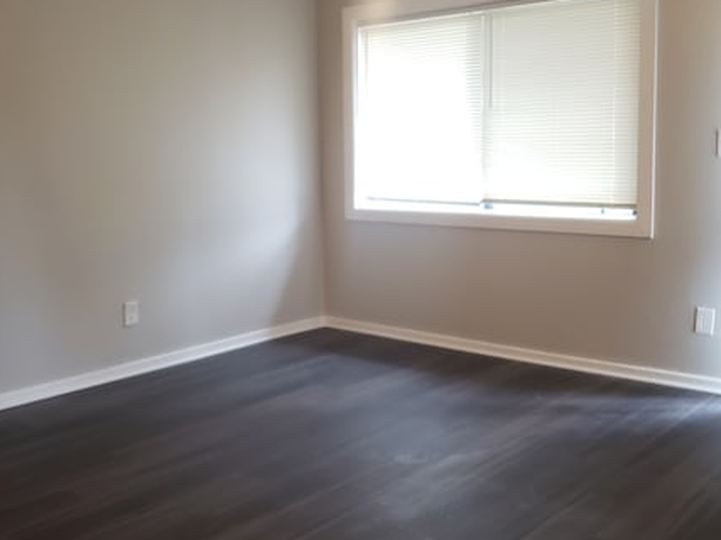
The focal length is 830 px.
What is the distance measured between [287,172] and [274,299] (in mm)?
823

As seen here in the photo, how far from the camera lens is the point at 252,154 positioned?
16.7 feet

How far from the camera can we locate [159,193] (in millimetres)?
4574

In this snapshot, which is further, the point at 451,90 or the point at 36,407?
the point at 451,90

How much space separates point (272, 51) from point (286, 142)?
0.58 m

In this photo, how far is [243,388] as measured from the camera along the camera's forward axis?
4.27 metres

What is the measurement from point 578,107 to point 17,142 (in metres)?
2.85

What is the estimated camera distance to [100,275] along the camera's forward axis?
433 centimetres

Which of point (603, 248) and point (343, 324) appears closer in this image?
point (603, 248)

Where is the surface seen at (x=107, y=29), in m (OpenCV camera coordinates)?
(-1.31, -1.24, 4.21)

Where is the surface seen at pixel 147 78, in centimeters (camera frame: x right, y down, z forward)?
(-116, -104, 444)

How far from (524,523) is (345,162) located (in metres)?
3.15

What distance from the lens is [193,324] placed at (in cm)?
485

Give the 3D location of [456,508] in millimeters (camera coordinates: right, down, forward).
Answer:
(325, 809, 2875)

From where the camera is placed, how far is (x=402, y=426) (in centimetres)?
369

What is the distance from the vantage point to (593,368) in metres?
4.50

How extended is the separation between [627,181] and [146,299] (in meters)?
2.64

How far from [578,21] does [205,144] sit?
2.17 m

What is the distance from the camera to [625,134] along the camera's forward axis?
14.0 feet

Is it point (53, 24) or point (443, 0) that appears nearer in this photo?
point (53, 24)

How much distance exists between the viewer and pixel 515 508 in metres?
2.88
